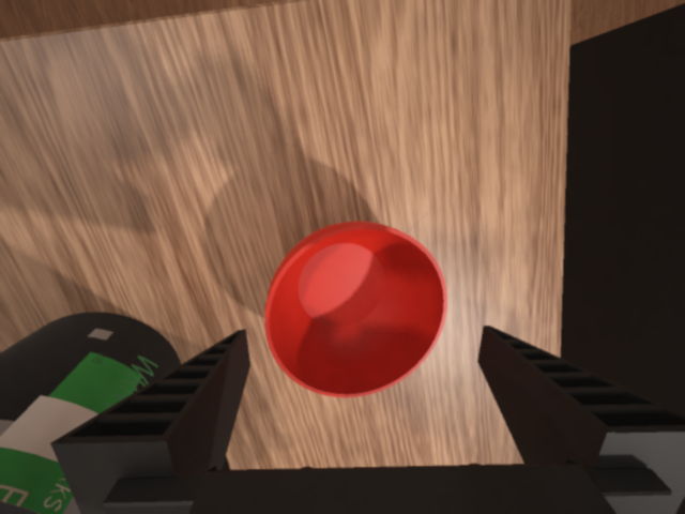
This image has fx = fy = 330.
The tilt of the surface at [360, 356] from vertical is 25°.
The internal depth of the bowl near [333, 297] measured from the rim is 0.043 m.
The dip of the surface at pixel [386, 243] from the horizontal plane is 58°.
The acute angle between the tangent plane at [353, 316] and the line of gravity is 89°.
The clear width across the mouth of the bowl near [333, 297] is 0.091 m.
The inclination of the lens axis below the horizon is 69°.
